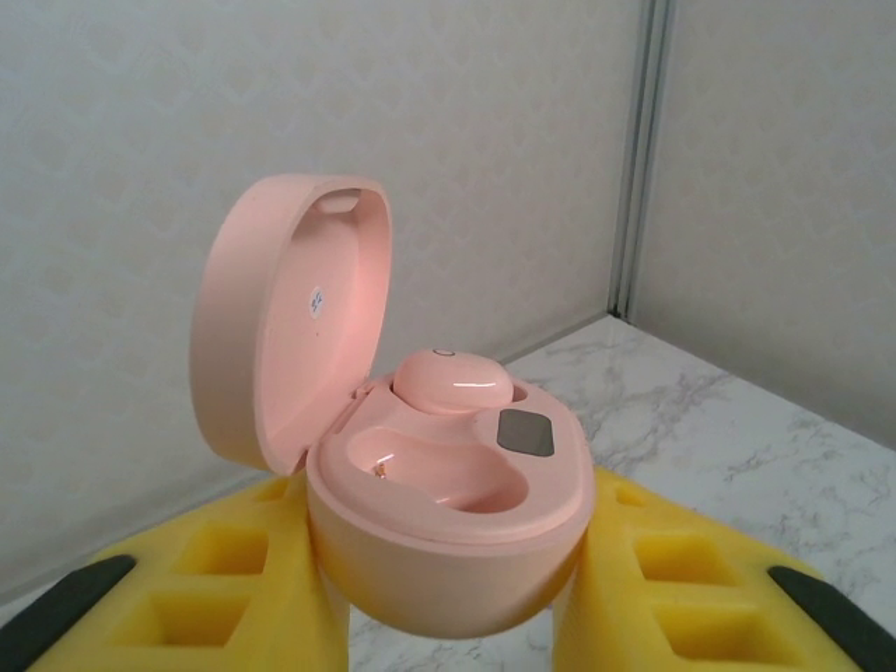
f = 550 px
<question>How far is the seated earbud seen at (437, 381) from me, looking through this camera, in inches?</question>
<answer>3.5 inches</answer>
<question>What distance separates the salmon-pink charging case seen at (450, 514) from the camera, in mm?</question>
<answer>60 millimeters</answer>
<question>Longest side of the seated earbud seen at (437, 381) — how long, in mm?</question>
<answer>21 millimeters</answer>
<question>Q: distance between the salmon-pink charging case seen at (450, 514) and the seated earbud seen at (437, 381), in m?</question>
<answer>0.031 meters</answer>
